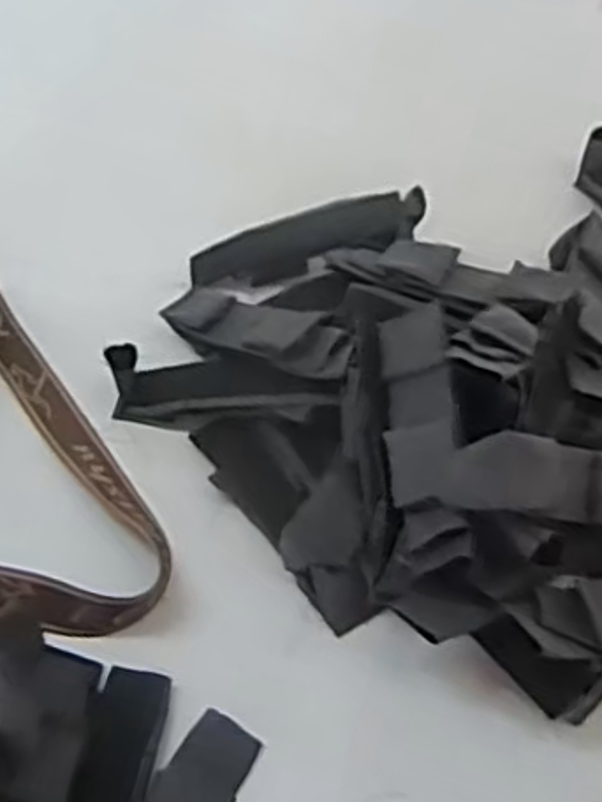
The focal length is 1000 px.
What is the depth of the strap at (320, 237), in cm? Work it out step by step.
Opposite edges: (191, 281), (426, 202)
Real size ≈ 20.3 cm
Size in pixels = sqrt((426 - 191)^2 + (281 - 202)^2) = 248 px
Distance = focal length * real size / size in pixels = 1000 * 20.3 / 248 = 81.9 cm
